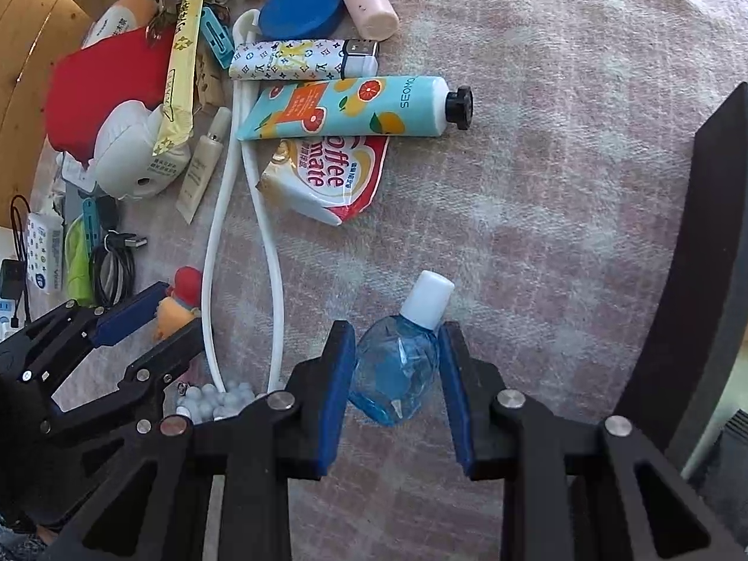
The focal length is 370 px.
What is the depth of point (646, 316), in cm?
11.3
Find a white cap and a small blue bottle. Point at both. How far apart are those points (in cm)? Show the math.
White cap: at (425, 305), depth ≈ 11.7 cm
Small blue bottle: at (395, 366), depth ≈ 11.3 cm
Difference across the image ≈ 2.2 cm
Depth difference = 11.7 - 11.3 = 0.4 cm
Total distance = sqrt(difference across the image^2 + depth difference^2) = sqrt(2.2^2 + 0.4^2) = 2.2 cm
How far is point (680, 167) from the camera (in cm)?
11.4
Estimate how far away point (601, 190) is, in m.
0.125
